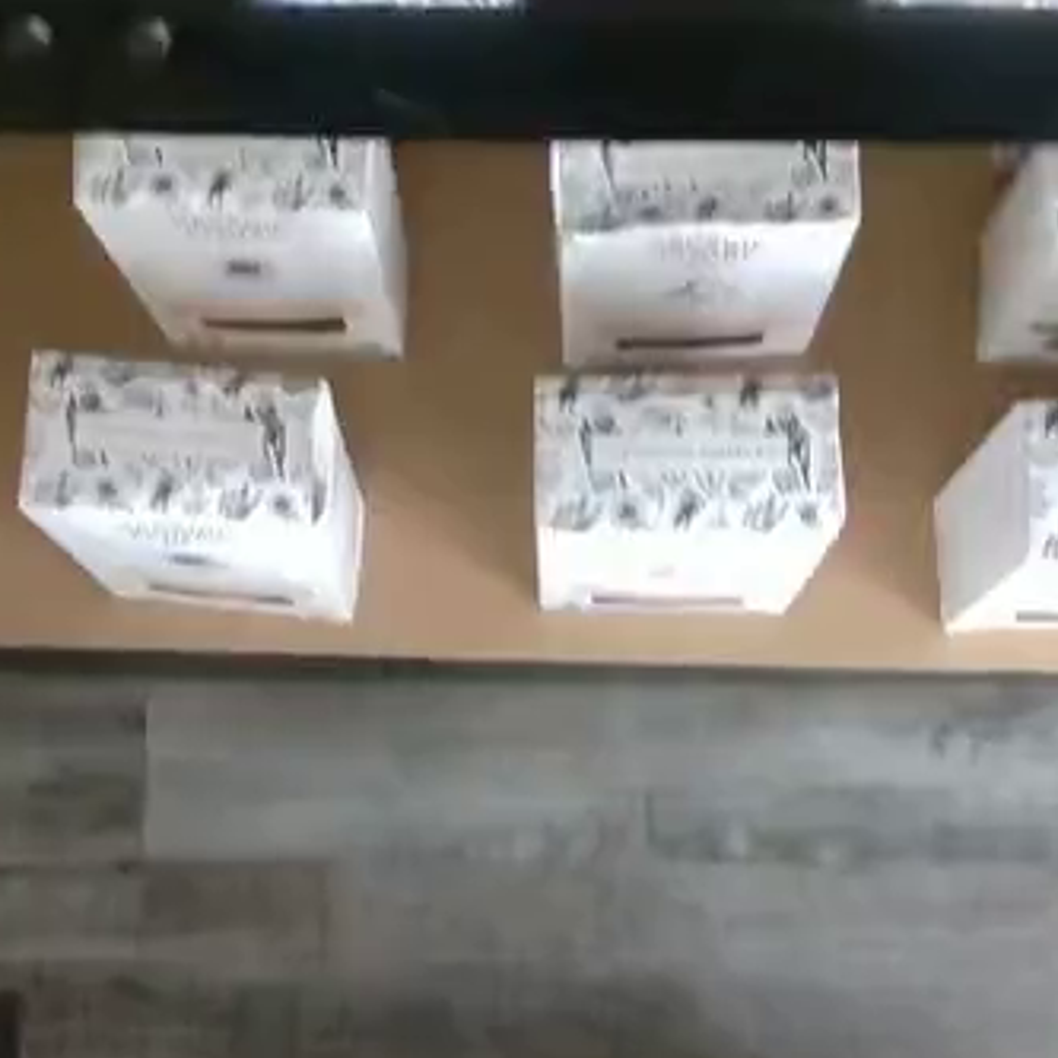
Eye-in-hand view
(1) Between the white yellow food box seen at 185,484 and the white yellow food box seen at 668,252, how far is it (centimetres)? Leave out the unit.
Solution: 22.7
